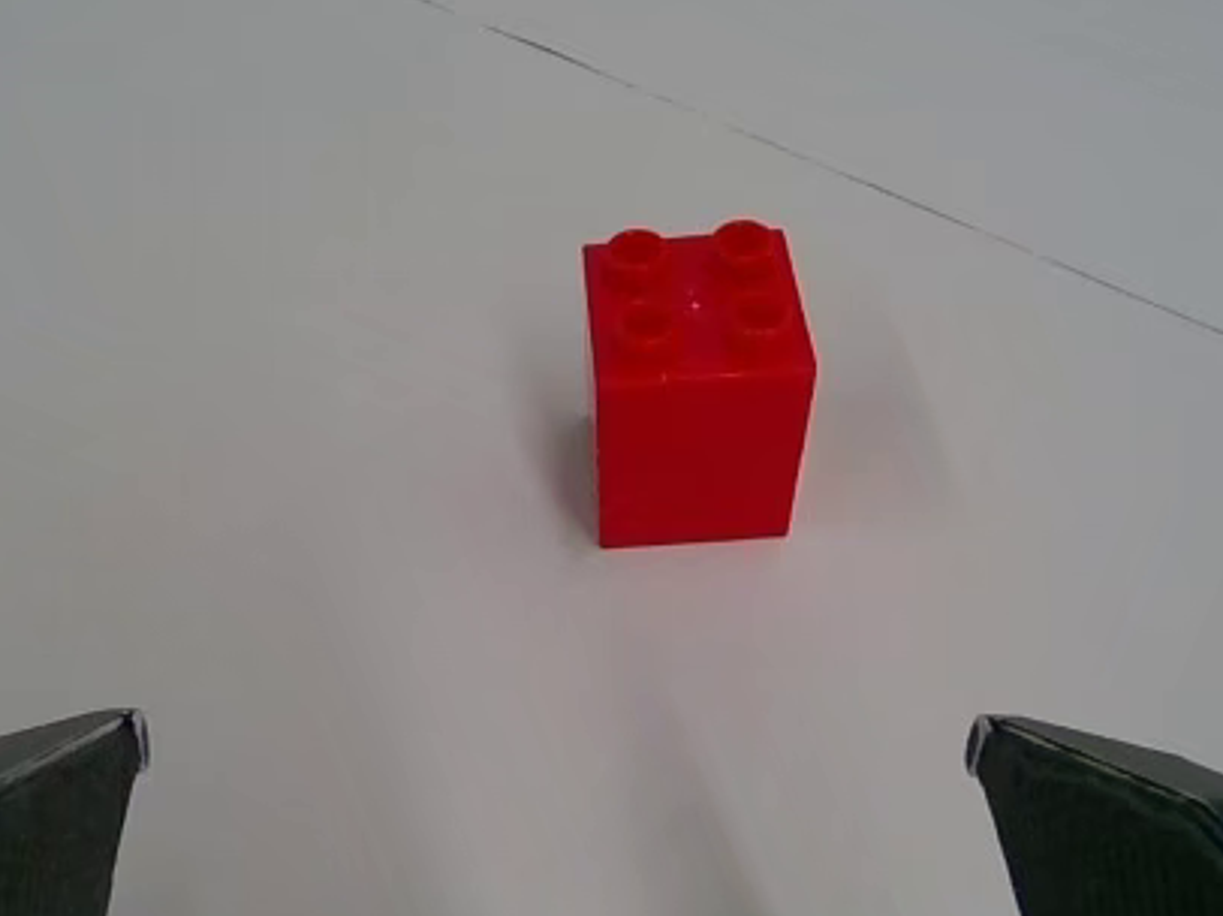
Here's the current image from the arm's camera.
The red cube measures 0.030 metres across.
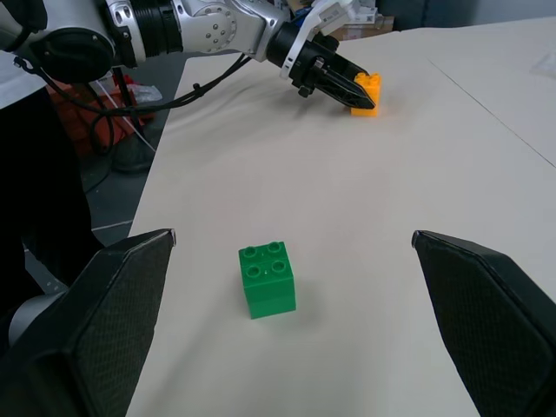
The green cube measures 0.029 metres across.
